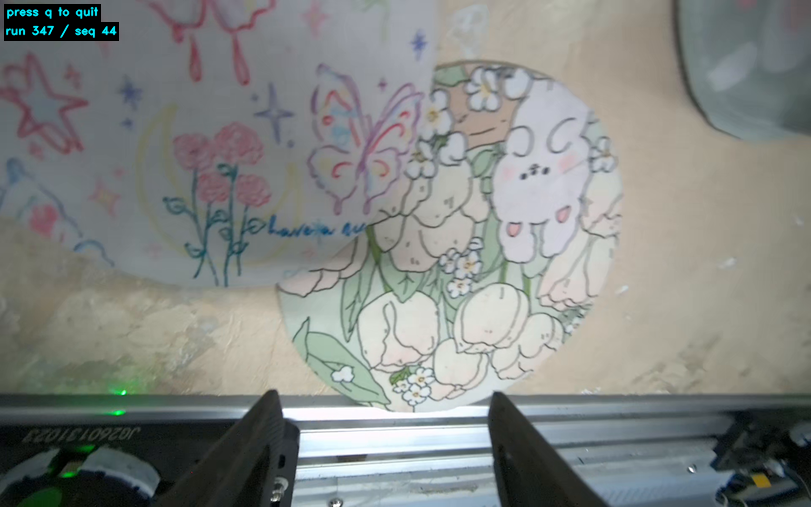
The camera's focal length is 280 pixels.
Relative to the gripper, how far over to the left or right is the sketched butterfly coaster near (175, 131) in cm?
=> 7.9 cm to the left
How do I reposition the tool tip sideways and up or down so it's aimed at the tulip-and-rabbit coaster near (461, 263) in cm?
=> 3.3 cm to the right, 1.5 cm up
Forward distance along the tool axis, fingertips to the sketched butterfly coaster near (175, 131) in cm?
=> approximately 4.6 cm
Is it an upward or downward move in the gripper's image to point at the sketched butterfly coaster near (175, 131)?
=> up
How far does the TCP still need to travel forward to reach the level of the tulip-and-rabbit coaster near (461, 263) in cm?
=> approximately 6.6 cm
